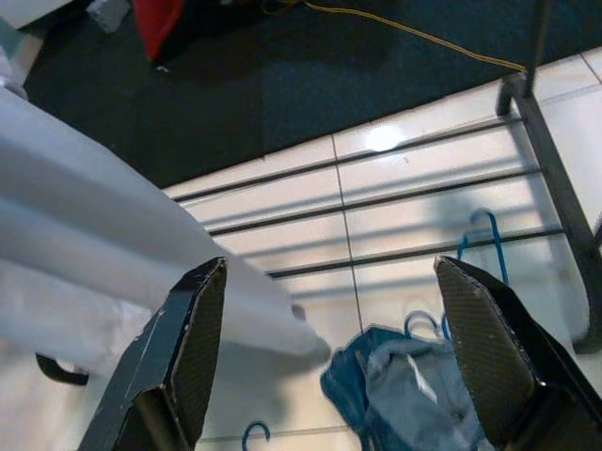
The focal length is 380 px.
Operator: Does pixel (x=345, y=301) lie farther from the camera than pixel (x=288, y=224)? Answer in JSON.
Robot: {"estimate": false}
Operator: Estimate the camera's range to pixel (x=435, y=106). Use inches. Answer in JSON.
Robot: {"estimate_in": 35.0}
Operator: how far away is pixel (x=493, y=88) from the camera in this shot
Use inches. Answer in JSON.
Robot: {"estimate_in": 33.6}
Operator: Is pixel (x=186, y=437) nearer the camera than pixel (x=249, y=180), or is it the reverse? Answer in JSON.
Robot: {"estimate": "pixel (x=186, y=437)"}
Operator: Give the 3D distance separating pixel (x=493, y=88) and pixel (x=345, y=301). Use inches. Answer in JSON.
Robot: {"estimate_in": 22.9}
Operator: I want to know how far pixel (x=169, y=340) is from the camera. Use inches. Answer in JSON.
Robot: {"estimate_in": 2.9}
